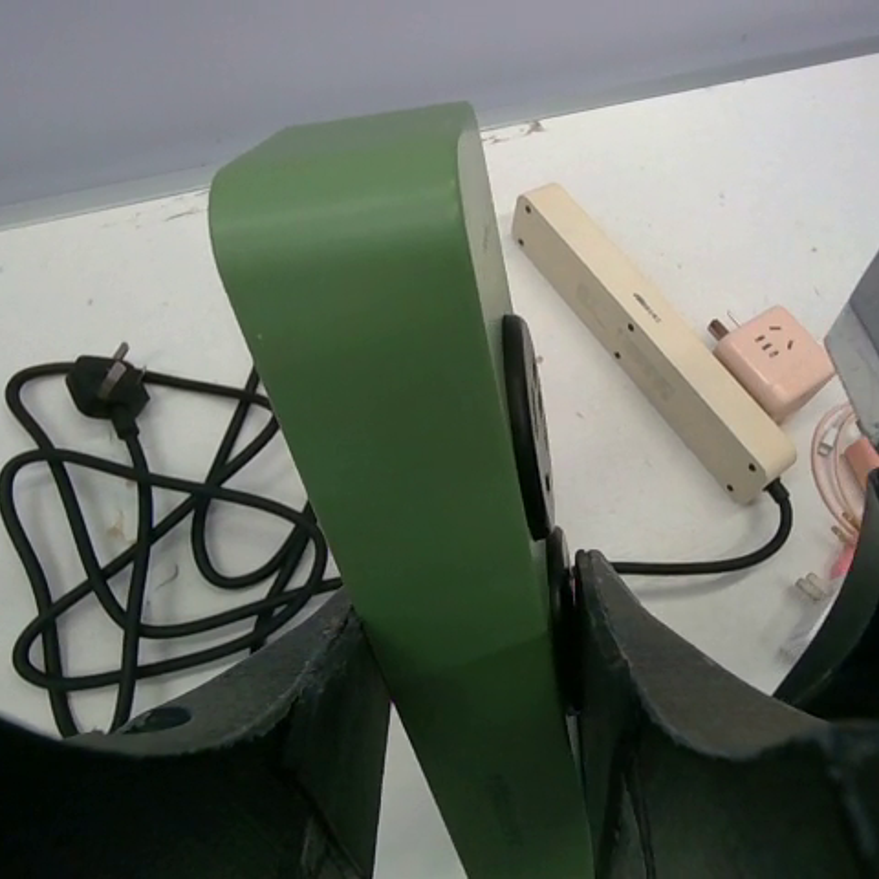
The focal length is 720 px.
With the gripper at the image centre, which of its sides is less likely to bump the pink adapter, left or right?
left

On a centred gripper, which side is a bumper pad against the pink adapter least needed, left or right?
left

